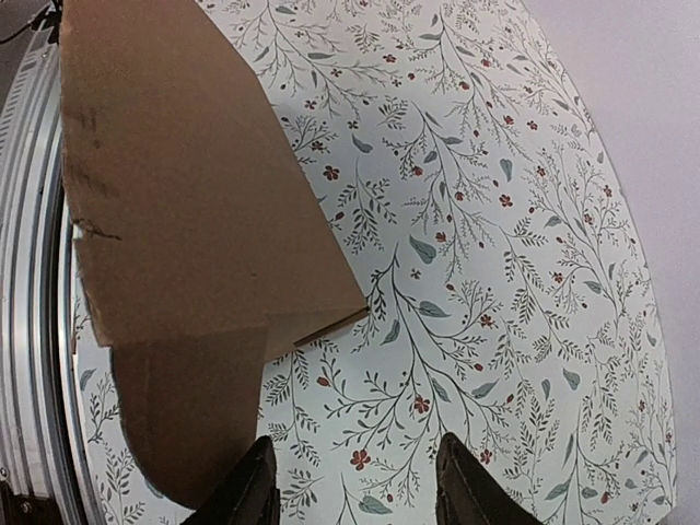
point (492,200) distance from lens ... 0.40 m
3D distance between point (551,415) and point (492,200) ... 0.25 m
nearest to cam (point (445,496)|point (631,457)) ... point (445,496)
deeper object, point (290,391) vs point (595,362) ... point (595,362)
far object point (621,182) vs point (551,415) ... point (621,182)
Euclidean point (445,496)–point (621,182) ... 0.55 m
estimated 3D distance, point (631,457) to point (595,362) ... 0.15 m
